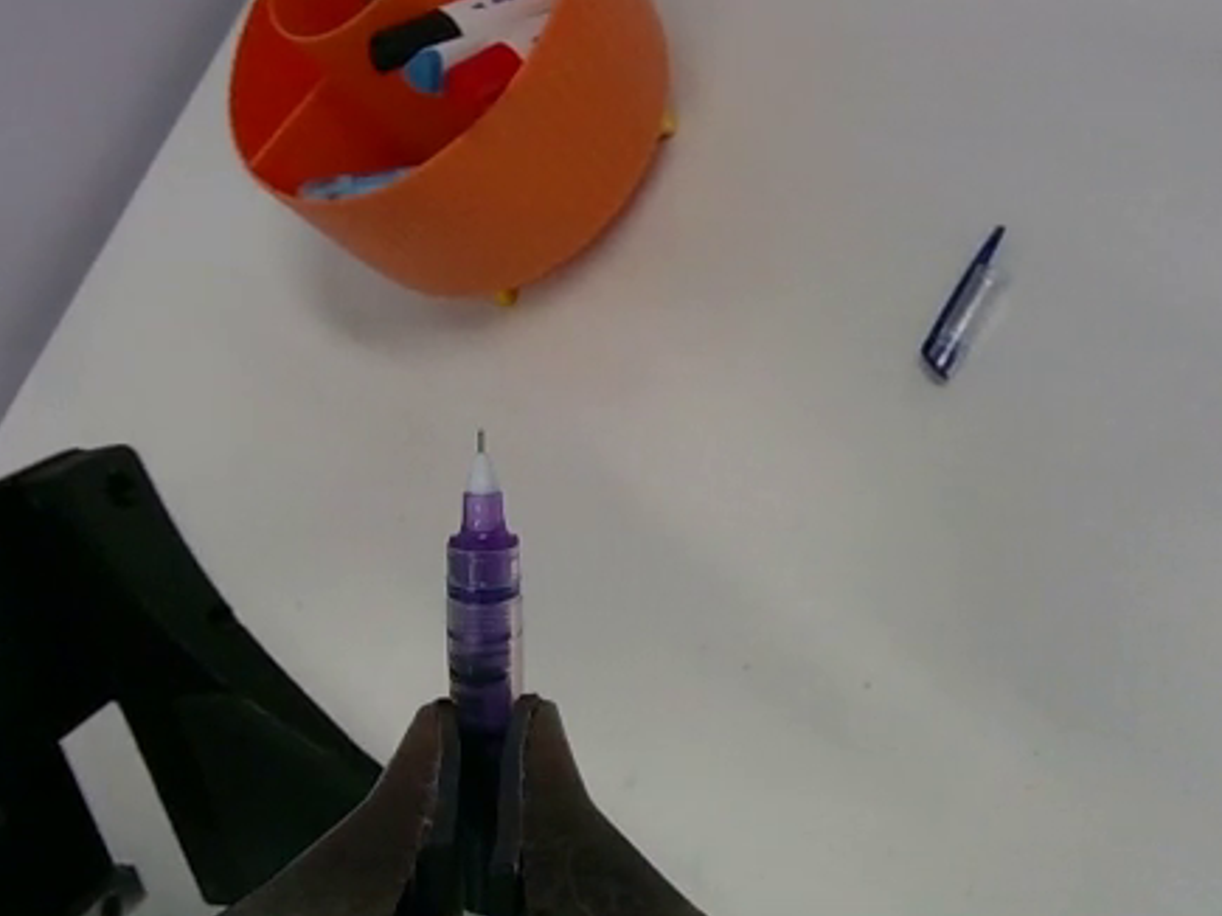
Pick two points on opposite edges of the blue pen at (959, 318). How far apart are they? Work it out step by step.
Actual size ≈ 4.5 cm
Opposite edges: (930, 372), (998, 249)
Apparent size = √((998 − 930)² + (372 − 249)²) = 141 px
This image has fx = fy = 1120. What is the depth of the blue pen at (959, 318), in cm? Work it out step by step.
Distance from the camera = focal length × actual size / apparent size = 1120 × 4.5 / 141 = 35.7 cm
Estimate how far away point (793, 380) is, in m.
0.364
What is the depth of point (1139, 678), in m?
0.291
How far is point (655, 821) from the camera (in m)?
0.349
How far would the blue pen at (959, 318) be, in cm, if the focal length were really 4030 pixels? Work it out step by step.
Distance from the camera = focal length × actual size / apparent size = 4030 × 4.5 / 141 = 128.6 cm
